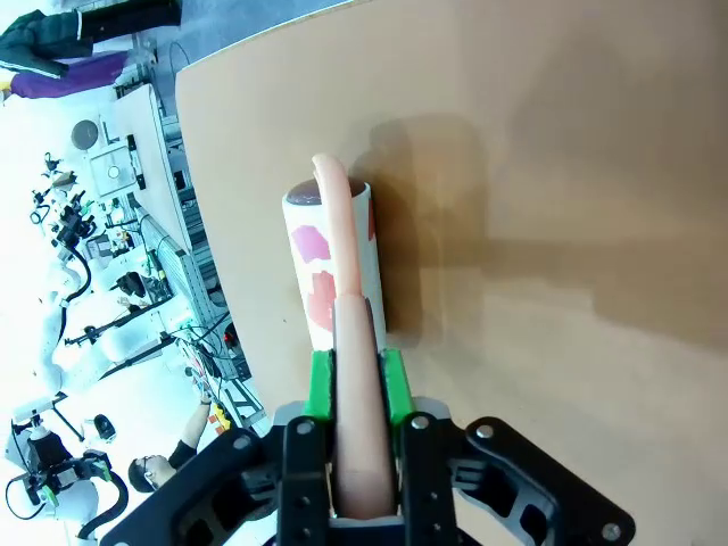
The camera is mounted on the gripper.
### For the point at 577,366 and the point at 267,201, which is farther from the camera?
the point at 267,201

### I need the depth offset of the point at 319,221 relative to the point at 575,380, please. A rough figure will do.
about 3cm

### The point at 147,47 and the point at 272,501: which is further from the camera?
the point at 147,47

